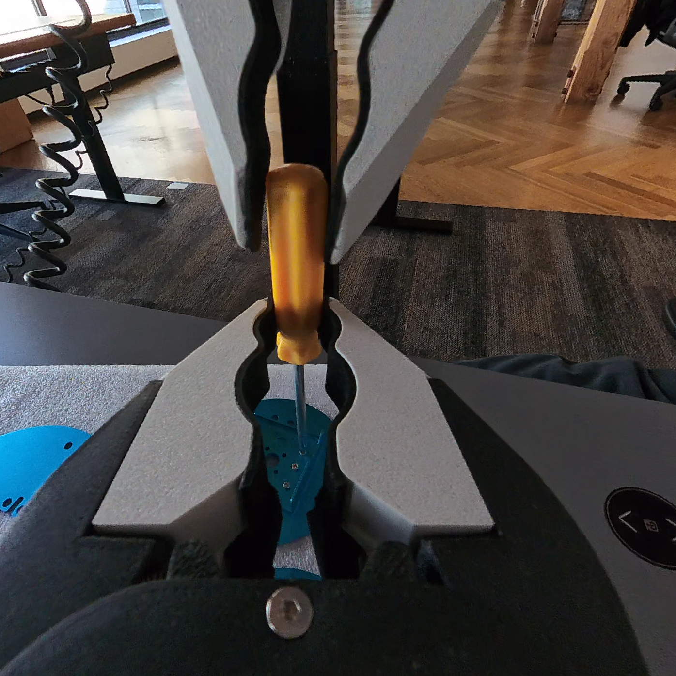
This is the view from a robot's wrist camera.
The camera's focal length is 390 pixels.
What's the camera depth reading for the bracket near 290,468 (cm)? Tell me briefly.
Answer:
About 19.5 centimetres.
From where this photo was taken, how far away is the orange handle near 295,257 (cm)? Tell me briefly.
Answer:
10.5 centimetres or so.
Measure the bracket near 290,468 to the orange handle near 295,257, straight line. (Unit: cm) Tell me briefly.
Answer:
Just about 12.6 centimetres.
In this picture, how far from the camera is point 357,443 (cm)? Tell me briefly.
Answer:
About 7.9 centimetres.
Judge whether point 639,602 lies more than 7 centimetres away from the camera. (Y/N)
Answer:
Y.
distance from point 14,12 to point 639,602 (cm)? Answer in a sentence.
Answer:
It's about 491.2 centimetres.
i need the depth for point 14,12
(Unit: cm) Answer in a sentence.
Answer:
The camera is 302.1 centimetres from point 14,12.
500 centimetres — is point 446,156 closer than that to the camera? (Y/N)
Answer:
Y.
